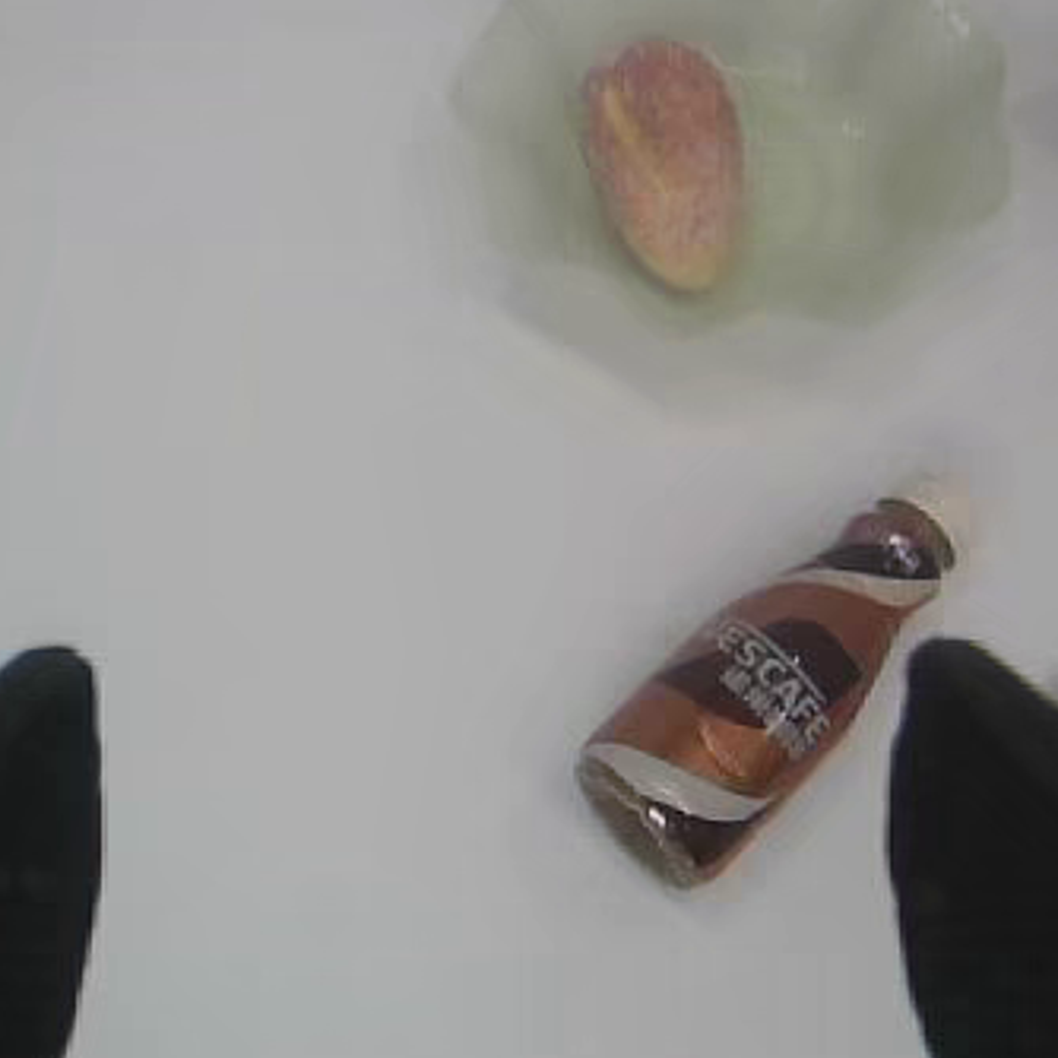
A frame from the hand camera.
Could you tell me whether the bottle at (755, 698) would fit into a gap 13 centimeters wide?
yes
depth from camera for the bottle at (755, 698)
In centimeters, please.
around 49.3 centimeters
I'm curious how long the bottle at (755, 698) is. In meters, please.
around 0.163 meters
